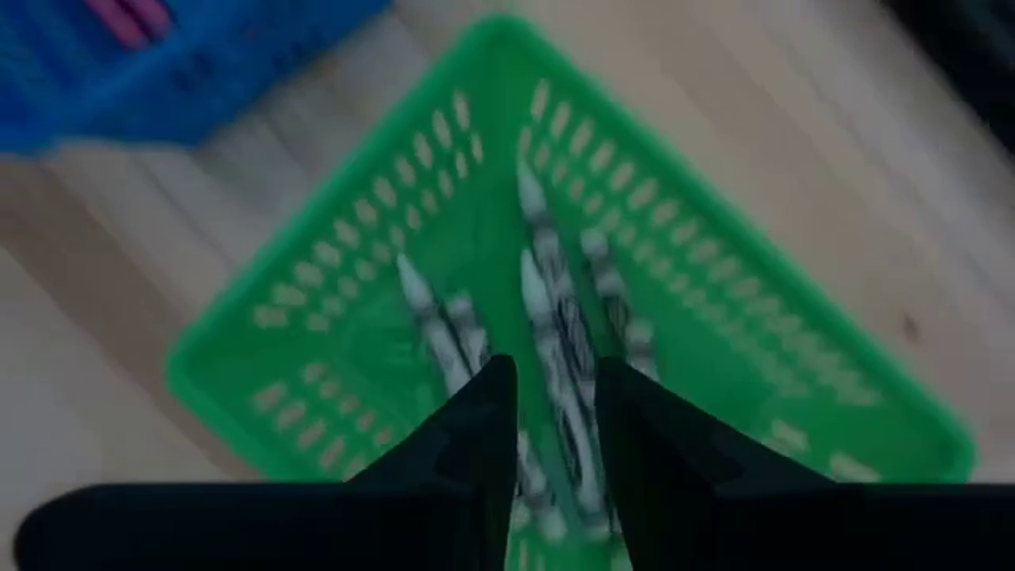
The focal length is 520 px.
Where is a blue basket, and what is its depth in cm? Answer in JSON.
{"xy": [75, 61], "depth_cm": 14.5}
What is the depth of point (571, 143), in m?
0.14
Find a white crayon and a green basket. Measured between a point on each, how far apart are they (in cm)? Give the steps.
White crayon: pixel (576, 441), depth: about 16.1 cm
Green basket: pixel (297, 357), depth: about 14.7 cm
Offset in the image plane: about 8.6 cm
Depth offset = 16.1 - 14.7 = 1.4 cm
Distance = sqrt(offset in the image plane^2 + depth offset^2) = sqrt(8.6^2 + 1.4^2) = 8.7 cm
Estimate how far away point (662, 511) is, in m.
0.07
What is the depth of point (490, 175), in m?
0.17
